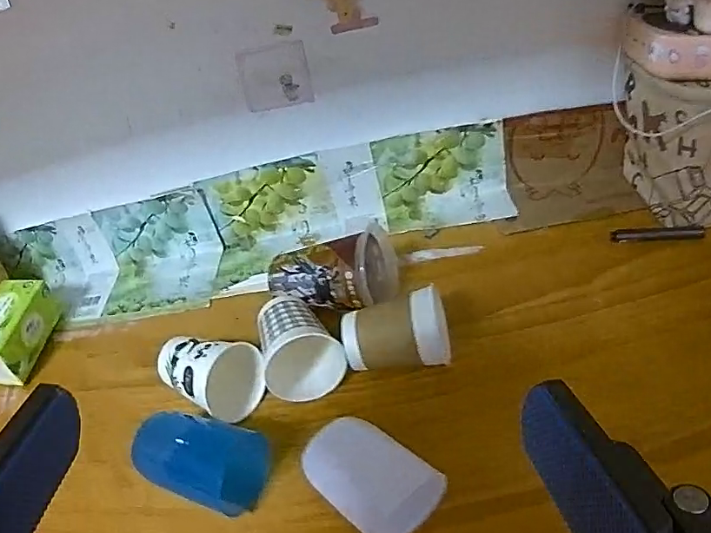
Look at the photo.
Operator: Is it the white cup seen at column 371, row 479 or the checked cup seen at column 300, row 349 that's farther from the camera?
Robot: From the camera's viewpoint, the farther of the white cup seen at column 371, row 479 and the checked cup seen at column 300, row 349 is the checked cup.
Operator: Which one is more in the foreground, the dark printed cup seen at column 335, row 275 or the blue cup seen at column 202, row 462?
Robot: Checking the dark printed cup seen at column 335, row 275 against the blue cup seen at column 202, row 462, the one with less depth is the blue cup.
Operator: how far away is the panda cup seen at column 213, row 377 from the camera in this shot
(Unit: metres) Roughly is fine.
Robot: The camera is separated from the panda cup seen at column 213, row 377 by 0.41 m.
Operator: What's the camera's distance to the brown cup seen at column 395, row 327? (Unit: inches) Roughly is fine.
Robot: Looking through the camera, the brown cup seen at column 395, row 327 is about 16 in away.
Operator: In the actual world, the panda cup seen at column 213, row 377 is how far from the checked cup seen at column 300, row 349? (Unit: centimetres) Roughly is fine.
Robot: The distance from the panda cup seen at column 213, row 377 to the checked cup seen at column 300, row 349 is 7 cm.
